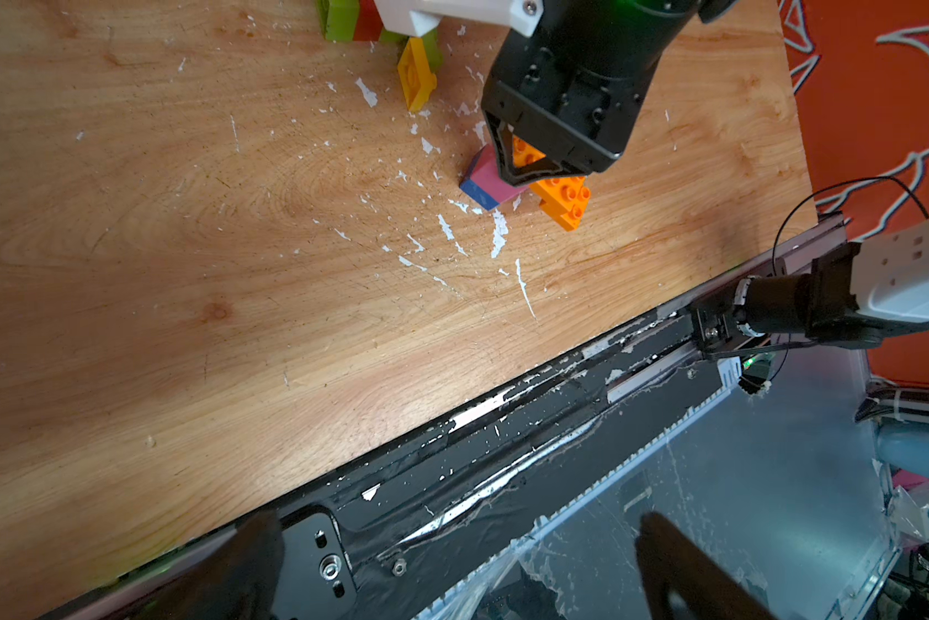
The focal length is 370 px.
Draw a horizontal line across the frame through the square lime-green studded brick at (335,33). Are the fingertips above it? no
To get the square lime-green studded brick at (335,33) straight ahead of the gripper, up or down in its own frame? up
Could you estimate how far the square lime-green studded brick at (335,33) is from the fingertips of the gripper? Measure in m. 0.294 meters
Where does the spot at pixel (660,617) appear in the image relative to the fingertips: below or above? below
